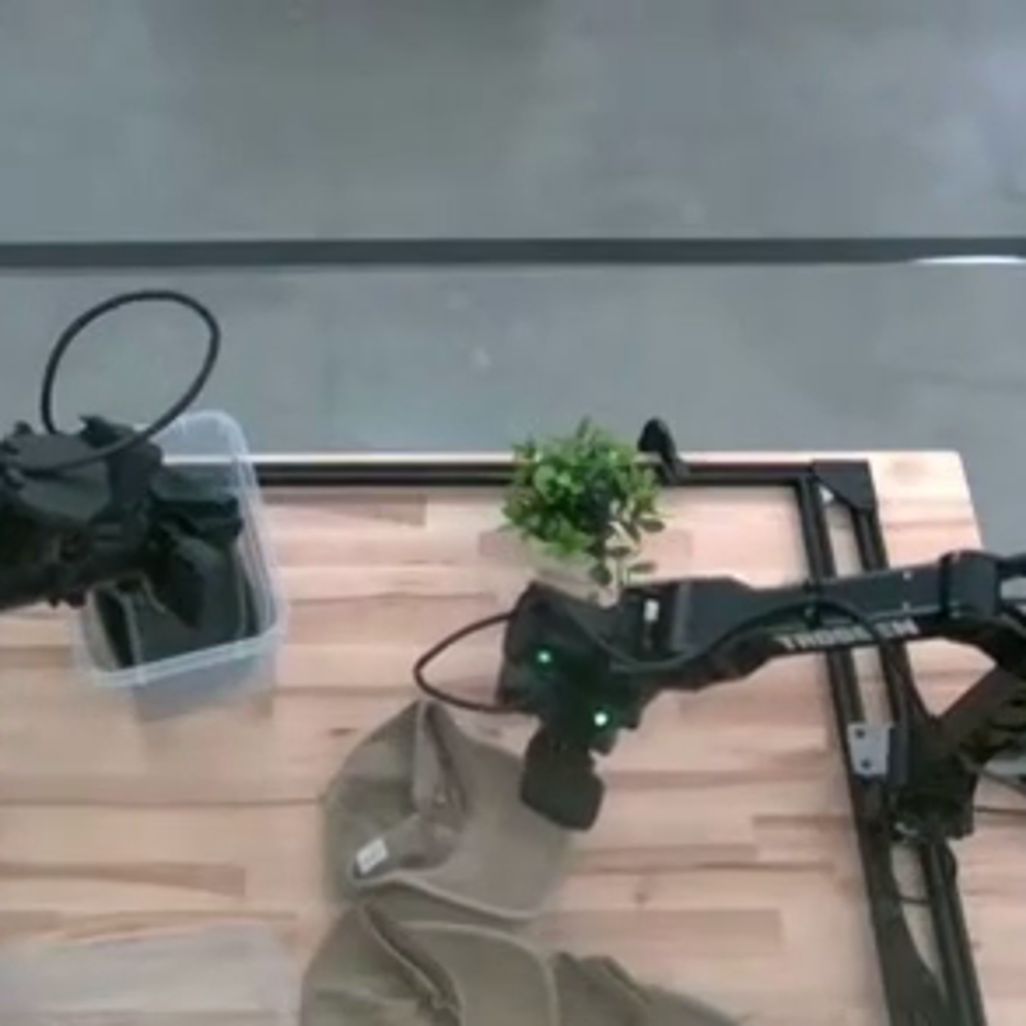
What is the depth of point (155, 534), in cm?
74.8
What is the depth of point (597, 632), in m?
0.829
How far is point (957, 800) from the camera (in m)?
0.892
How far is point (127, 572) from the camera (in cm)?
74.7
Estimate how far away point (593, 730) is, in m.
0.905
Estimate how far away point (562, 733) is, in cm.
92.4
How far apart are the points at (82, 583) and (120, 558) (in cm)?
3.0
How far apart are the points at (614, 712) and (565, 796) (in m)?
0.077
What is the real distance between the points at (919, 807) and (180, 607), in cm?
61.7
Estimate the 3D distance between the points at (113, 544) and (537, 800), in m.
0.387
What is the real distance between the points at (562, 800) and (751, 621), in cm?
21.0
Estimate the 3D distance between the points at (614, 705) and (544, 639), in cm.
9.6
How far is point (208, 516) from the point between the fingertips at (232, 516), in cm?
1.8
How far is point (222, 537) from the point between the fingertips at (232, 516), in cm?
3.6
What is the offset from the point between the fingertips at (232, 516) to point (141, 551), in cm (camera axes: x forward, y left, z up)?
-8.2, 5.1, -3.2
